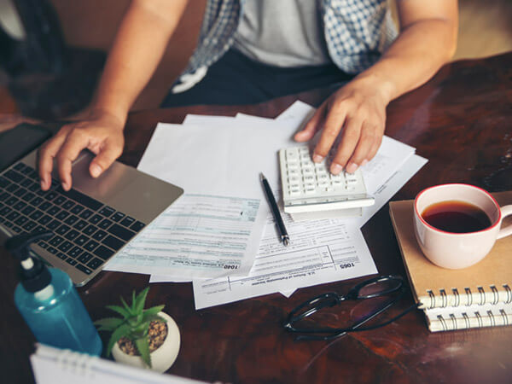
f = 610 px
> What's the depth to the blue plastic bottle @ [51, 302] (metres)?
0.593 metres
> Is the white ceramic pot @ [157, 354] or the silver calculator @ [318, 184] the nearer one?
the white ceramic pot
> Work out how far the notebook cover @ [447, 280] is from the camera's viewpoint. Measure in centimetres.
65.9 centimetres
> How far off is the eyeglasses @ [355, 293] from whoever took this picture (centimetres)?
68.6 centimetres
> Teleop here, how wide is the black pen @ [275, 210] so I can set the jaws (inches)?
0.3 inches
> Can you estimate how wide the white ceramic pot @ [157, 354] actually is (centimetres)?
6.8 centimetres
